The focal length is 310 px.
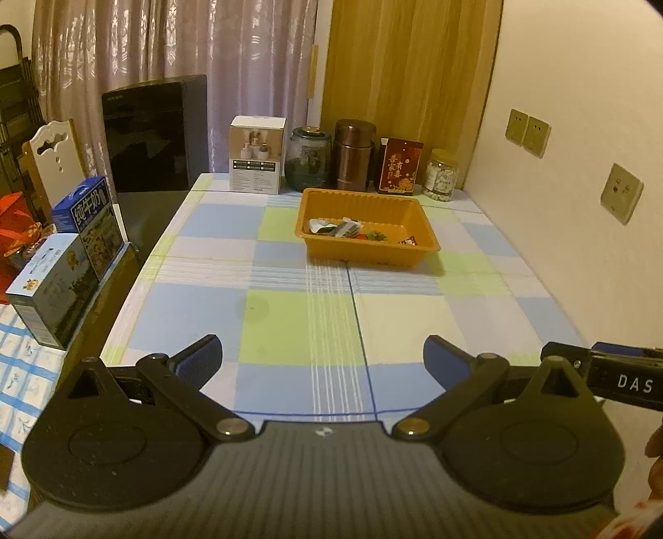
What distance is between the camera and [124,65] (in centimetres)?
119.5

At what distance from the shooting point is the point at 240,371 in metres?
0.38

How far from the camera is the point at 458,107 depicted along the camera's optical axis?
2.603 ft

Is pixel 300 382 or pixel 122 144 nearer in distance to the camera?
pixel 300 382

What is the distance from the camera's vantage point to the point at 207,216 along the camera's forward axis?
2.221ft

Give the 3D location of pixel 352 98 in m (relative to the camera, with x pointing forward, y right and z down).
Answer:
(0.771, 0.078, -0.455)

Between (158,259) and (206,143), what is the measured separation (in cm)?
72.4

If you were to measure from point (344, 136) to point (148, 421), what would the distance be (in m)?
0.80

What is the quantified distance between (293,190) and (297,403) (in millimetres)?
599

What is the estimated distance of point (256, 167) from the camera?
74.6 centimetres

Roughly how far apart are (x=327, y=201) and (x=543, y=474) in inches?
27.42

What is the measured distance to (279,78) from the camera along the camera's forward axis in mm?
1392

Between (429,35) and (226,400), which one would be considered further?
(429,35)

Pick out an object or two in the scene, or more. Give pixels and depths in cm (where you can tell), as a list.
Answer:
- red box [400, 172]: 82.4 cm
- tabletop [290, 324]: 46.3 cm
- orange tray [315, 239]: 54.2 cm
- brown metallic cylinder flask [353, 154]: 77.8 cm
- dark glass jar [310, 160]
- white carton [258, 154]: 72.3 cm

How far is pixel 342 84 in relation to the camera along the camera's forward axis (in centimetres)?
74.5

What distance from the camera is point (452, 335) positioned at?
1.535 feet

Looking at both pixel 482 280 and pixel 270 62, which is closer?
pixel 482 280

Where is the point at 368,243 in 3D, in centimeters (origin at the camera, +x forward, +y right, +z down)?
(54.8, 8.0, -3.3)
